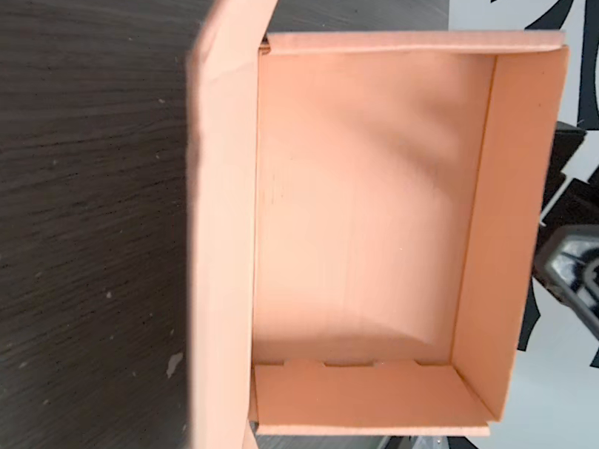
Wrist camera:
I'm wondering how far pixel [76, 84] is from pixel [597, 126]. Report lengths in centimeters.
63.6 cm.
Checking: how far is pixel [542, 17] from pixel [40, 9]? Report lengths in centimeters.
63.6 cm.
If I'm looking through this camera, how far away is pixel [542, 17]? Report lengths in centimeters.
63.8 cm.
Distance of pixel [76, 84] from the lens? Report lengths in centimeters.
14.0 cm.
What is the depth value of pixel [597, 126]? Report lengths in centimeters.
64.0 cm.
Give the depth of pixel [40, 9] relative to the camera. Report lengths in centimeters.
12.6 cm.
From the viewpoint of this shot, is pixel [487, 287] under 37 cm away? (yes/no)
Yes.
